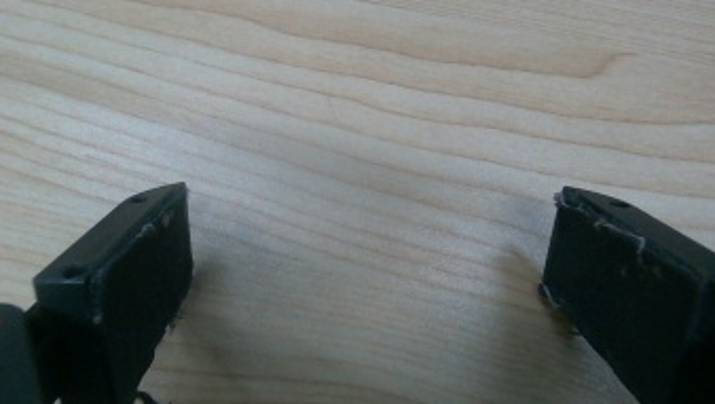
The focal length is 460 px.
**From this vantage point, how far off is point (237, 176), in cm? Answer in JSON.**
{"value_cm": 11.4}

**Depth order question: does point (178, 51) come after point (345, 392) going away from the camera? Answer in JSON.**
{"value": true}

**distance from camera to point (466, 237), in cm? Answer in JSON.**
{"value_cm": 11.1}

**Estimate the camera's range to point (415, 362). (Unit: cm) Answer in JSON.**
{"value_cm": 9.8}

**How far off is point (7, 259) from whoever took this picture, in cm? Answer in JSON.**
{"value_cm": 10.0}

